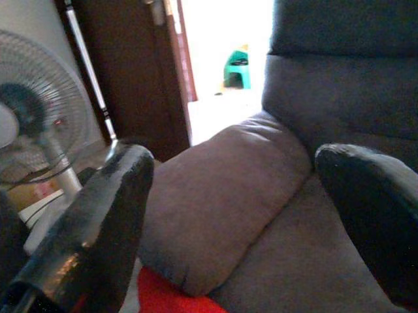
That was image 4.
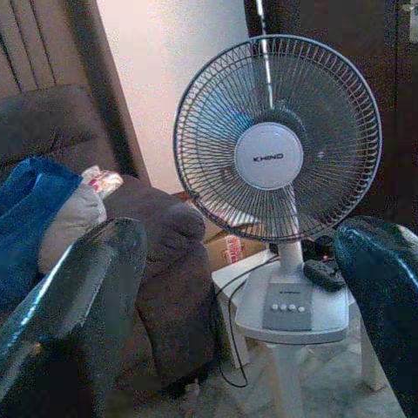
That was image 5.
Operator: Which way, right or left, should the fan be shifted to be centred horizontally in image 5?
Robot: Left.
